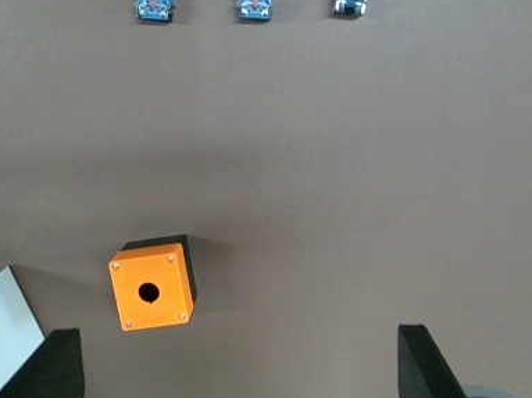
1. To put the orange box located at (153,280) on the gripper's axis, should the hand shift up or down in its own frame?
down
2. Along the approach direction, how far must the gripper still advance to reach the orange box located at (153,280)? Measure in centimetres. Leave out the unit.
38.0
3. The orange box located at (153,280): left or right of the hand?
left
